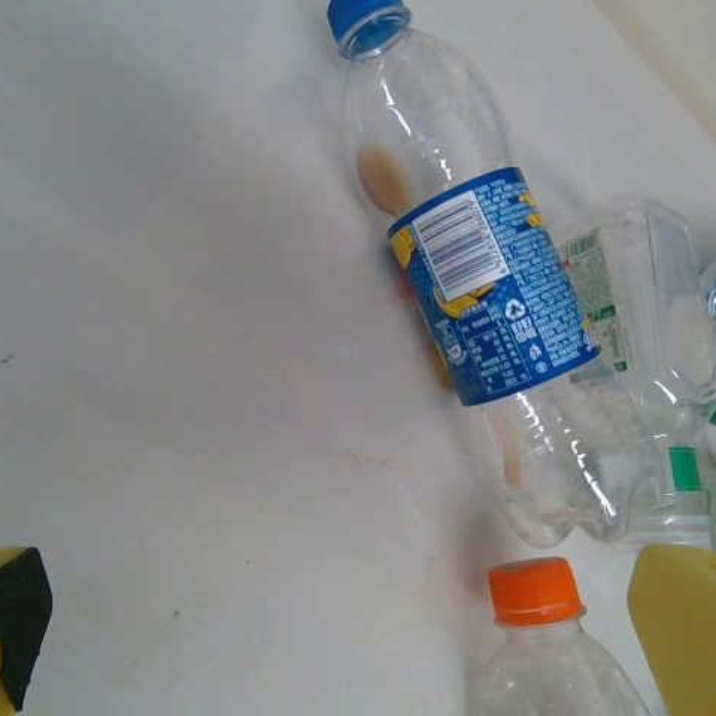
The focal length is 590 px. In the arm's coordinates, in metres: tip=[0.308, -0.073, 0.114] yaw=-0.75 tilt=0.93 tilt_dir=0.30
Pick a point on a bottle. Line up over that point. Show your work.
Bottle: pixel (434, 170)
Going straight down, the gripper lands at: (154, 567)
Offset right in the picture ≈ 0.081 m
Offset up in the picture ≈ 0.139 m
Picture right, in the arm's axes = (cos(yaw), sin(yaw)) = (cos(-0.75), sin(-0.75)) = (0.732, -0.682)
Picture up, in the arm's axes = (-sin(yaw), cos(yaw)) = (0.682, 0.732)
Move = offset right × picture right + offset up × picture up = 0.081 × (0.732, -0.682) + 0.139 × (0.682, 0.732) = (0.154, 0.047) m
Goal = tip + move = (0.308, -0.073) + (0.154, 0.047) = (0.462, -0.026) m
Distance to move = √(0.154² + 0.047²) = 0.161 m
Lined up to begin with (within 0.02 m)? 0.161 ≥ 0.02, so no
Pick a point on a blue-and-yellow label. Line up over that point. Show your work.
Blue-and-yellow label: pixel (473, 249)
Going straight down, the gripper lands at: (154, 567)
Offset right in the picture ≈ 0.089 m
Offset up in the picture ≈ 0.104 m
Picture right, in the arm's axes = (cos(yaw), sin(yaw)) = (cos(-0.75), sin(-0.75)) = (0.732, -0.682)
Picture up, in the arm's axes = (-sin(yaw), cos(yaw)) = (0.682, 0.732)
Move = offset right × picture right + offset up × picture up = 0.089 × (0.732, -0.682) + 0.104 × (0.682, 0.732) = (0.136, 0.015) m
Goal = tip + move = (0.308, -0.073) + (0.136, 0.015) = (0.444, -0.058) m
Distance to move = √(0.136² + 0.015²) = 0.137 m
Lined up to begin with (within 0.02 m)? 0.137 ≥ 0.02, so no
